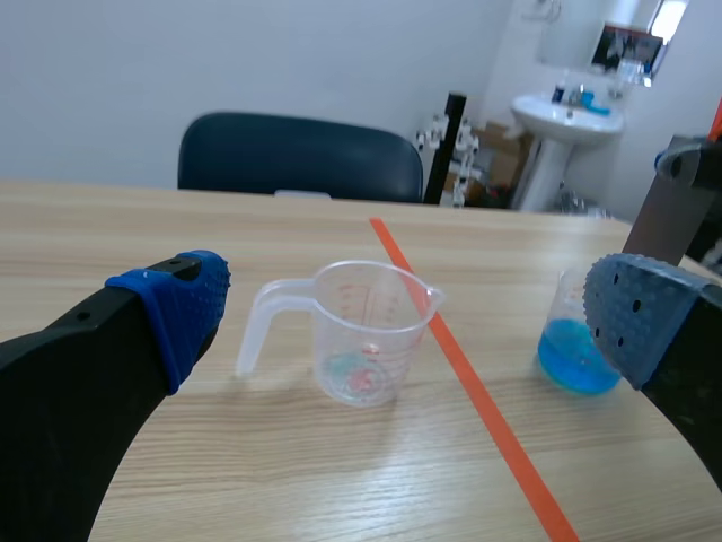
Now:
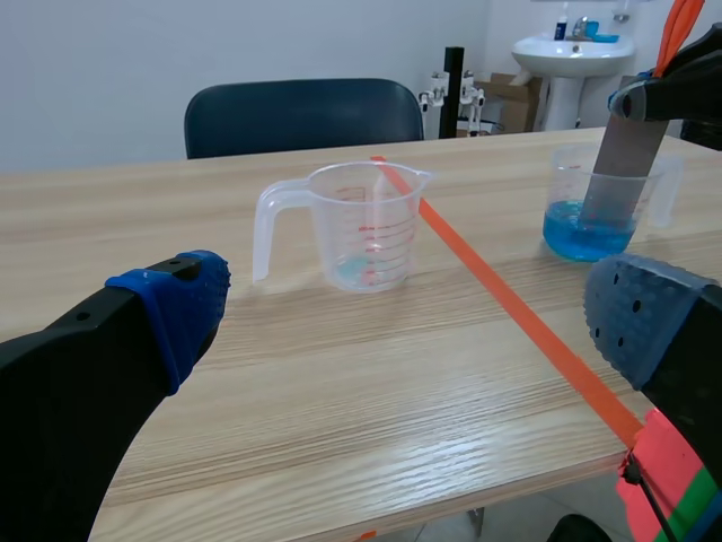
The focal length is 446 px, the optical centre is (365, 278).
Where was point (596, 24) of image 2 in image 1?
[591, 96]
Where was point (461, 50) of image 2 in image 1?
[464, 99]
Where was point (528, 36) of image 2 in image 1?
[527, 94]
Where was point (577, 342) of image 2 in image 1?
[566, 498]
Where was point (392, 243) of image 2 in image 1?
[393, 365]
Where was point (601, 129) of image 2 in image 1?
[594, 219]
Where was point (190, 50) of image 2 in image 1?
[195, 52]
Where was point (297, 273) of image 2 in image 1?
[284, 366]
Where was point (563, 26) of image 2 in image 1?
[561, 92]
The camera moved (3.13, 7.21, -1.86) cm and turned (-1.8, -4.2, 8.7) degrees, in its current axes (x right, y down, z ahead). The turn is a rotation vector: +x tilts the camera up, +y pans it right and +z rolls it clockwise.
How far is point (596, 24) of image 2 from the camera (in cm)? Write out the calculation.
In image 1: (591, 96)
Lens distortion: small
Corrected for the turn = (591, 96) rotated by (1.8, 4.2, -8.7) degrees = (604, 35)
Shift in y = 35 - 24 = 11 px
Pixels from centre = 35 - 278 = -243 px
Depth = (focal length × move down - pixels from centre × move ahead) / shift = (446 × 7.21 - (-243) × (-1.86)) / 11 = (3215.66 - 451.98) / 11 = 2763.68 / 11 = 251.2 cm
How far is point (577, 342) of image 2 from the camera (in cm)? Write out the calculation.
In image 1: (566, 498)
Lens distortion: small
Corrected for the turn = (566, 498) rotated by (1.8, 4.2, -8.7) degrees = (635, 453)
Shift in y = 453 - 342 = 111 px
Pixels from centre = 453 - 278 = 175 px
Depth = (focal length × move down - pixels from centre × move ahead) / shift = (446 × 7.21 - 175 × (-1.86)) / 111 = (3215.66 - (-325.5)) / 111 = 3541.16 / 111 = 31.9 cm
